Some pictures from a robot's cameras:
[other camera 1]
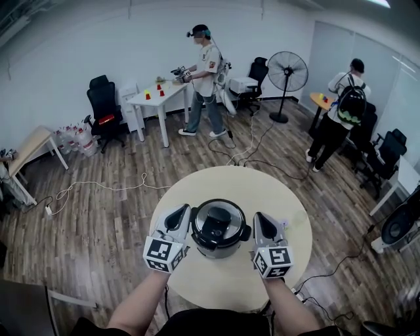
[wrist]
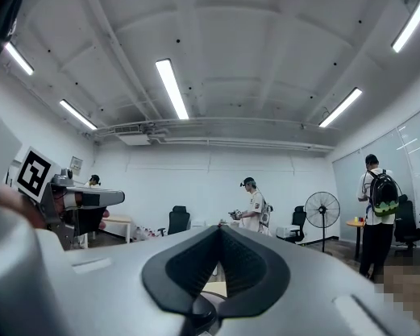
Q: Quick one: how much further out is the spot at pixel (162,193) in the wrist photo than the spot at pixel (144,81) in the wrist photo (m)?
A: About 0.97 m
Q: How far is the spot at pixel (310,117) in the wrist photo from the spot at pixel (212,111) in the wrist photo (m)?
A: About 3.01 m
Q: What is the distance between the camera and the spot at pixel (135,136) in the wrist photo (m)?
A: About 3.25 m
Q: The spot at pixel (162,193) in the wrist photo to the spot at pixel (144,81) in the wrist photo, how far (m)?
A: About 2.89 m
